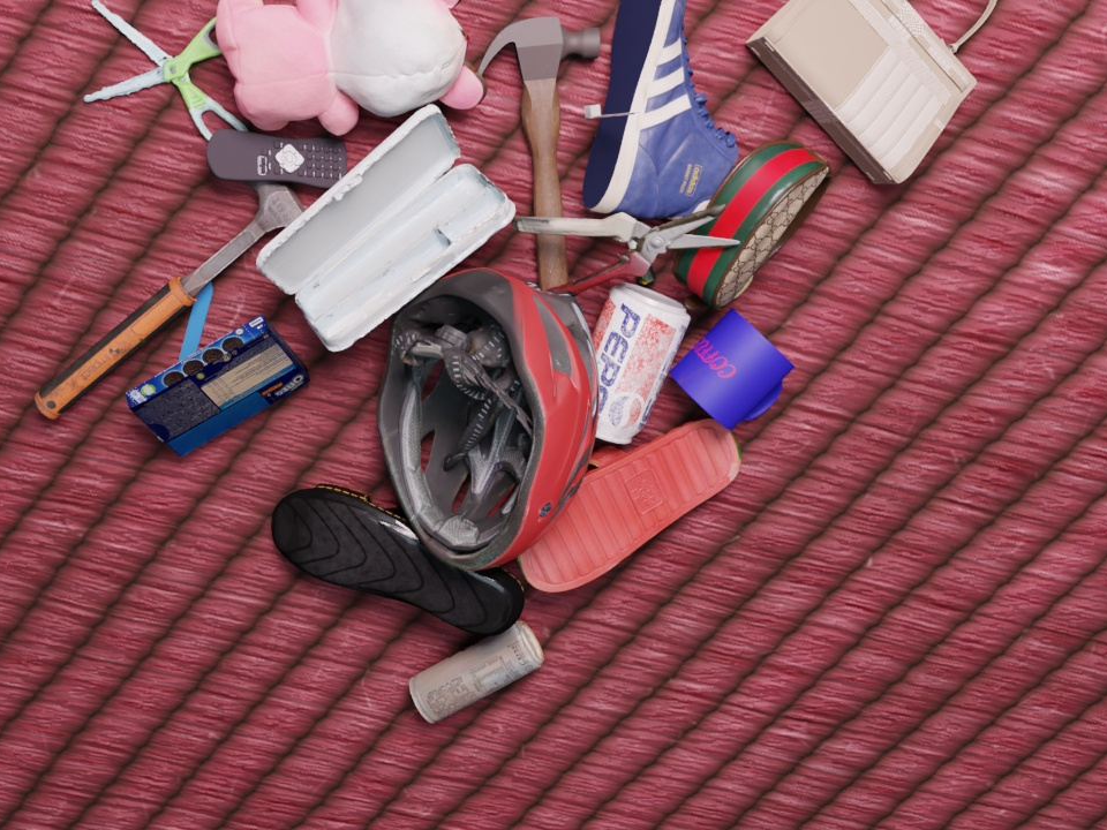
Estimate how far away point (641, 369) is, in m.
0.948
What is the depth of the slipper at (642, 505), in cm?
104.1
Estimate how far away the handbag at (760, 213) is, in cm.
92.9
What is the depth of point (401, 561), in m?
1.009
